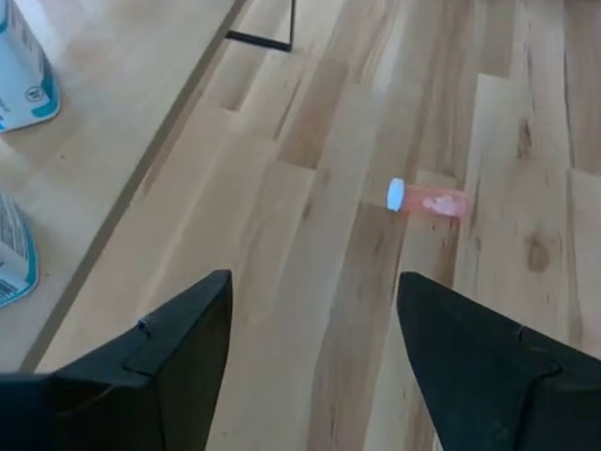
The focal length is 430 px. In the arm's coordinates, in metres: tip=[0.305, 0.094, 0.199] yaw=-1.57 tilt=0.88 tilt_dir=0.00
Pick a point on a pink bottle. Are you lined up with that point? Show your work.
Pink bottle: pixel (437, 203)
Where the gripper would land if lowered straight down: (300, 402)
Offset right in the image ≈ 0.122 m
Offset up in the image ≈ 0.162 m
Image right, in the arm's axes = (cos(yaw), sin(yaw)) = (cos(-1.57), sin(-1.57)) = (0.001, -1.000)
Image up, in the arm's axes = (-sin(yaw), cos(yaw)) = (1.000, 0.001)
Move = offset right · image right + offset up · image up = 0.122 · (0.001, -1.000) + 0.162 · (1.000, 0.001) = (0.162, -0.122) m
Goal = tip + move = (0.305, 0.094) + (0.162, -0.122) = (0.467, -0.028) m
Length of the move = √(0.162² + (-0.122)²) = 0.203 m
Lined up (within 0.02 m)? 0.203 ≥ 0.02, so no
